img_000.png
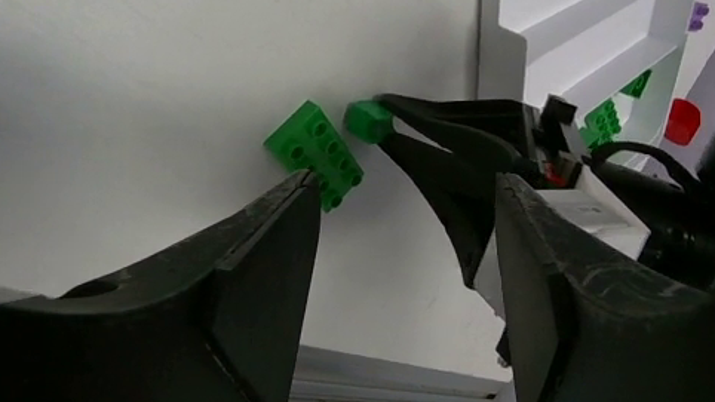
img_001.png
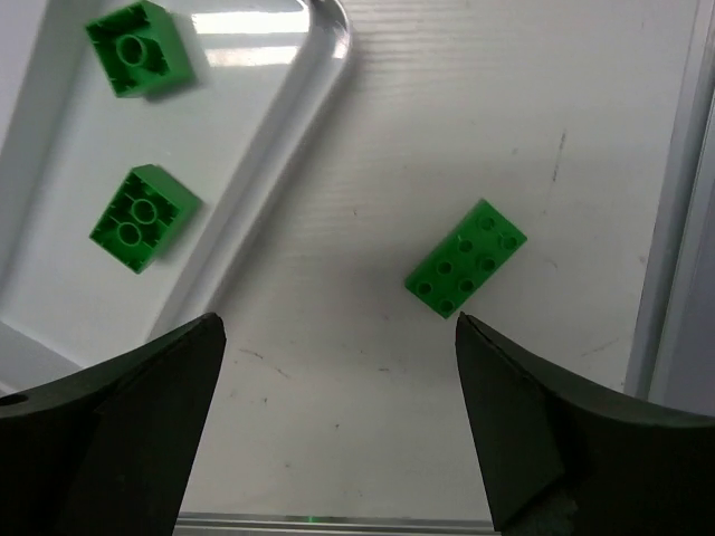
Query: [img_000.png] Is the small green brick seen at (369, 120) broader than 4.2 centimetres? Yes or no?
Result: No.
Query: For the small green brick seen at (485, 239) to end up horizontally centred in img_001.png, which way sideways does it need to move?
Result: left
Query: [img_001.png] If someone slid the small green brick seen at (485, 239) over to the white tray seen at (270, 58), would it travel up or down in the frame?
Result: up
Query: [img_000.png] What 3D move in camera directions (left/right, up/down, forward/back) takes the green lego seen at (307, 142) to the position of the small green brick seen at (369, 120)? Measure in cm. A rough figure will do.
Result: right 3, then up 1, then forward 2
